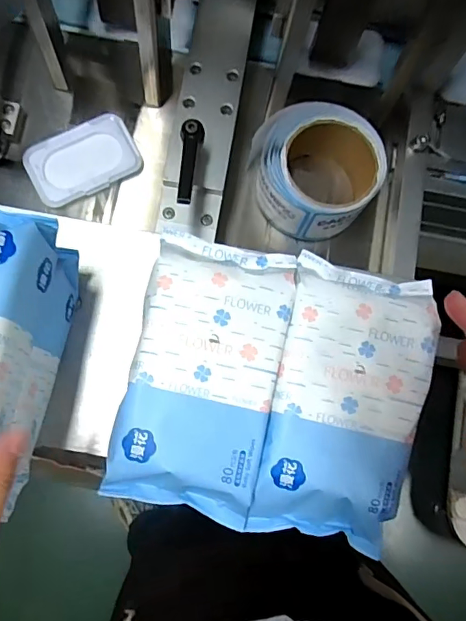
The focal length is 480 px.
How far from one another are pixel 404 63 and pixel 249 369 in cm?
28.3

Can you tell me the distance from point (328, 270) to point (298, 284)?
35 millimetres

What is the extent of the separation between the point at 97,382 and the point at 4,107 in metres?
0.264

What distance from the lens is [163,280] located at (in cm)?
31.4

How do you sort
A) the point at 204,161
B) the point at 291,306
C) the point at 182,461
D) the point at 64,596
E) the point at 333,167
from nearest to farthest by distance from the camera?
the point at 182,461 < the point at 291,306 < the point at 204,161 < the point at 333,167 < the point at 64,596

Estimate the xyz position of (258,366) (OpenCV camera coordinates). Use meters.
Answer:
(0.016, 0.038, 0.311)

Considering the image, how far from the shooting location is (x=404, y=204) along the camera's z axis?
43.5 cm

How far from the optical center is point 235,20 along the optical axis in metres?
0.432

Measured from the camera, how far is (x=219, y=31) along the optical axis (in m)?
0.430

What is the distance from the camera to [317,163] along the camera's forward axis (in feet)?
1.506

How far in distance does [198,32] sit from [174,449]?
1.161ft

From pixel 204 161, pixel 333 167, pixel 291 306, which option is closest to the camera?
pixel 291 306

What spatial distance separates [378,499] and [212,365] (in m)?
0.135

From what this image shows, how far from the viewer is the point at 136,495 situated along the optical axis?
1.013 feet

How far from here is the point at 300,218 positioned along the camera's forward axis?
0.411 m

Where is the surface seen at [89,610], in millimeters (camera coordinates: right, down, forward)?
(-222, 467, 699)

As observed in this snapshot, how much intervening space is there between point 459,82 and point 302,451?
0.407 meters

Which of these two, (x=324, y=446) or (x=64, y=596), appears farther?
(x=64, y=596)

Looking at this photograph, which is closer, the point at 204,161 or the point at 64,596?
the point at 204,161

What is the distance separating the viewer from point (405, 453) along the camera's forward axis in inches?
12.21

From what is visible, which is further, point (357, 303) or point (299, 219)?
point (299, 219)

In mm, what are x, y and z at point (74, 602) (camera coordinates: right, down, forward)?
(-245, 453, 697)

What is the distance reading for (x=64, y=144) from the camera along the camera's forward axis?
441mm
